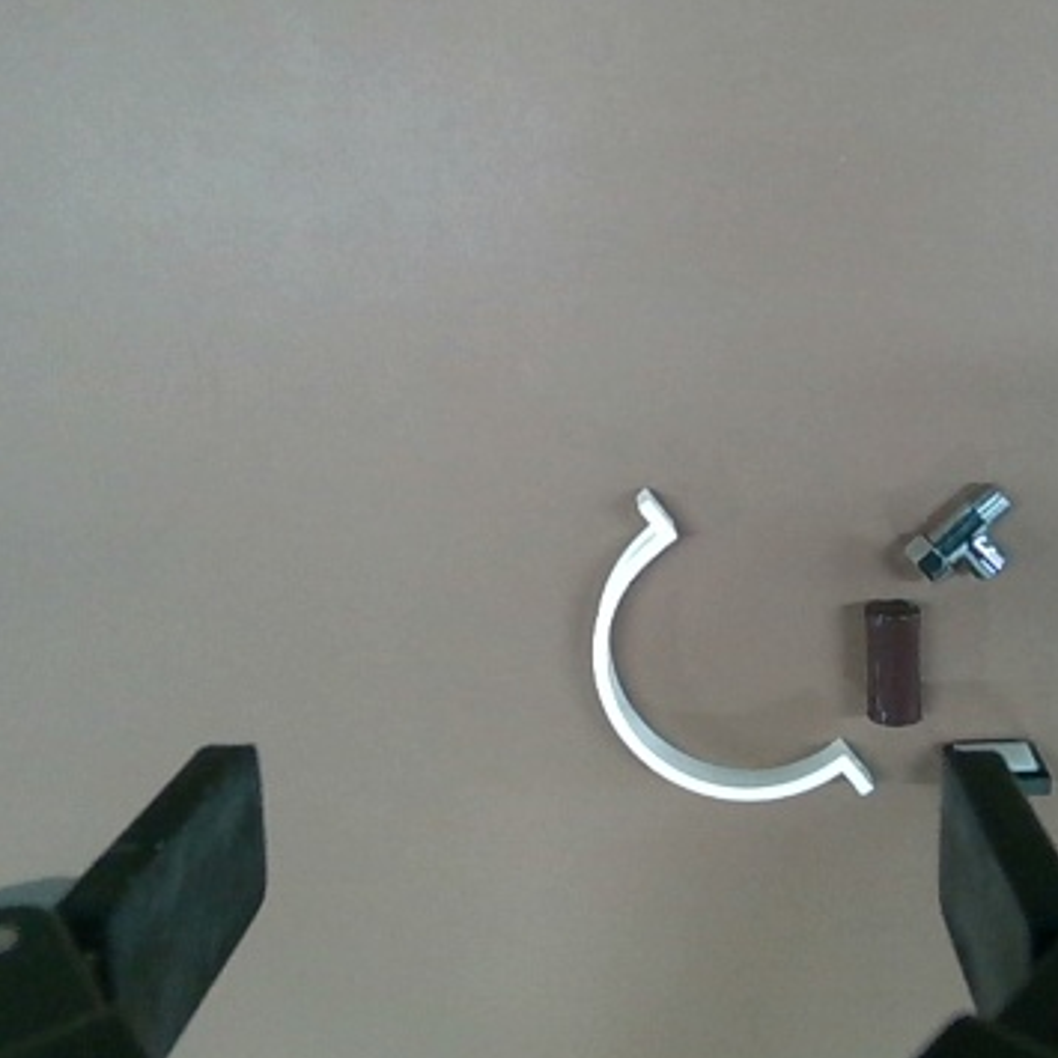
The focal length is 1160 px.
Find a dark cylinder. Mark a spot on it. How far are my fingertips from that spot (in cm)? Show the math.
Where the fingertips would meet: pixel (601, 816), depth ~ 16.4 cm
Dark cylinder: pixel (892, 621), depth ~ 60.2 cm
Ahead = object depth - fingertip depth = 60.2 - 16.4 = 43.8 cm
Right of the fingertips ~ 12.4 cm
Down from the fingertips ~ 6.4 cm
Straight-line distance = sqrt(ahead**2 + right**2 + down**2) = sqrt(43.8**2 + 12.4**2 + 6.4**2) = 46.0 cm
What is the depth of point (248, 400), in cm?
61.9
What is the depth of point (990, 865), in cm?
12.8
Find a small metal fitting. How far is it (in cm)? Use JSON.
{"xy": [958, 543], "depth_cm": 60.3}
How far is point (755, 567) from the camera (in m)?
0.62
